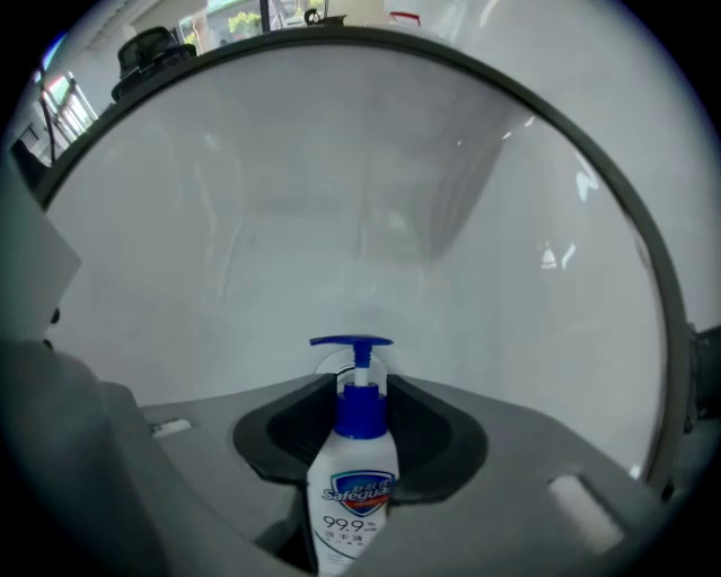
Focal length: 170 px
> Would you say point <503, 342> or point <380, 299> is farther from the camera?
point <380, 299>
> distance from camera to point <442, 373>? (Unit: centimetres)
13.2
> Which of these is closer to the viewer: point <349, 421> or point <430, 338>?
point <349, 421>
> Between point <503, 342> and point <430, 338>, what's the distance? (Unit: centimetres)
6.2
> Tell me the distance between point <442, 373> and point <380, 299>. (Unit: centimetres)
8.7
